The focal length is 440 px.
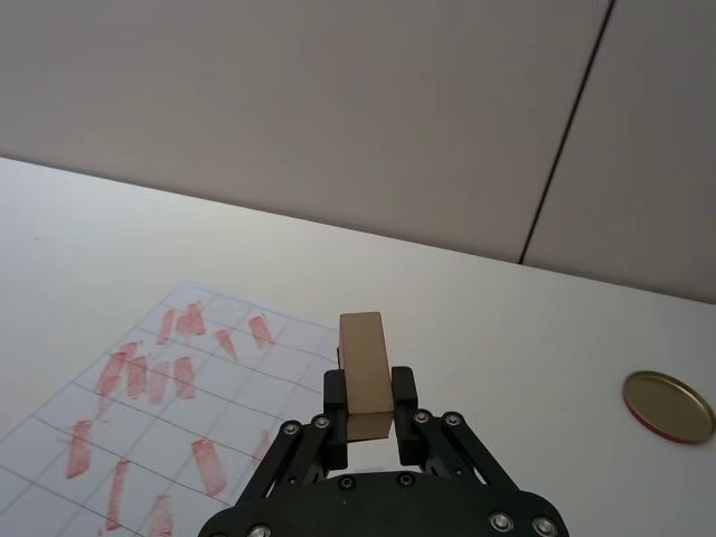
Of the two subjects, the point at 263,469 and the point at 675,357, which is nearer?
the point at 263,469

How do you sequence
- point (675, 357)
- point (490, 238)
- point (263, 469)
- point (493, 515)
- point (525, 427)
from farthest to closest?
1. point (490, 238)
2. point (675, 357)
3. point (525, 427)
4. point (263, 469)
5. point (493, 515)

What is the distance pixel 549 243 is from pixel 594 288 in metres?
0.06

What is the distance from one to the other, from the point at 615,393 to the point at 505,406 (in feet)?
0.30

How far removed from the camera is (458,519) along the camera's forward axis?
10.2 centimetres

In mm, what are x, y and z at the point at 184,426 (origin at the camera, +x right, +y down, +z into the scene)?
(-119, 111, 307)

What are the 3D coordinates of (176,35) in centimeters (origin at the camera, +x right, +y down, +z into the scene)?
(-17.4, -23.0, 43.0)

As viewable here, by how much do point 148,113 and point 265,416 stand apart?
14.66 inches

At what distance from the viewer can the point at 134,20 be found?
0.43 m

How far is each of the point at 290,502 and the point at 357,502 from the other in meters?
0.02

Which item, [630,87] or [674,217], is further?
[674,217]

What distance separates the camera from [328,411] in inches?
6.17

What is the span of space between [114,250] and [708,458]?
52.2cm

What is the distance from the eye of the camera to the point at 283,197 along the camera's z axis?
50.3 cm

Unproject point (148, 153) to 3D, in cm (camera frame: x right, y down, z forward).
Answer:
(-24.5, -13.8, 52.4)

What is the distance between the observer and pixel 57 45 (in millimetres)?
474

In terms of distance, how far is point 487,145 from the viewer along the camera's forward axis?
0.40m

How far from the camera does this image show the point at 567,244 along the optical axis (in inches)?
17.13

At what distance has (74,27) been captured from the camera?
0.46 m

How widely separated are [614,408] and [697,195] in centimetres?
20.2

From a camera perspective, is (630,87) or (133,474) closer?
(133,474)

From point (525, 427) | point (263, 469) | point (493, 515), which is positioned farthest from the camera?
point (525, 427)

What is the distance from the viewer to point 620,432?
0.31m
